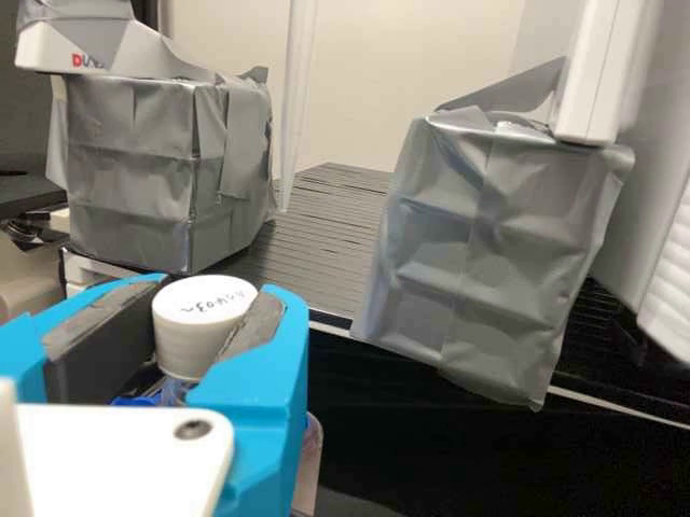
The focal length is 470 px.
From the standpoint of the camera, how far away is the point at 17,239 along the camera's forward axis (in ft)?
1.115

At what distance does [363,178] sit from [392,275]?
0.476m

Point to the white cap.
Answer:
(204,304)

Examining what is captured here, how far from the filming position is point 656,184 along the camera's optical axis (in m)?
0.201

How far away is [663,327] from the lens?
183 millimetres

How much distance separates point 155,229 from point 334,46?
561mm

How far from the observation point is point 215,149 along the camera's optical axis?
277mm

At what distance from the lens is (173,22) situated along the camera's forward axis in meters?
0.824

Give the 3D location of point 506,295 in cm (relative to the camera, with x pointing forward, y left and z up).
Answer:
(20.1, -6.9, -1.6)

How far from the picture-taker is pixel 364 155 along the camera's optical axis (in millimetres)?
764

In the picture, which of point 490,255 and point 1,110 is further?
point 1,110

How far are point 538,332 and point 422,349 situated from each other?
0.052 metres

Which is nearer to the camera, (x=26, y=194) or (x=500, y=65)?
(x=26, y=194)

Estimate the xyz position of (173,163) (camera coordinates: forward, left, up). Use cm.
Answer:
(26.4, 9.6, 5.4)

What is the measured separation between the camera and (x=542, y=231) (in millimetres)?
188

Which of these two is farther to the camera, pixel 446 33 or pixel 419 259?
pixel 446 33

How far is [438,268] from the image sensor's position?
208mm

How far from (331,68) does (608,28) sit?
633mm
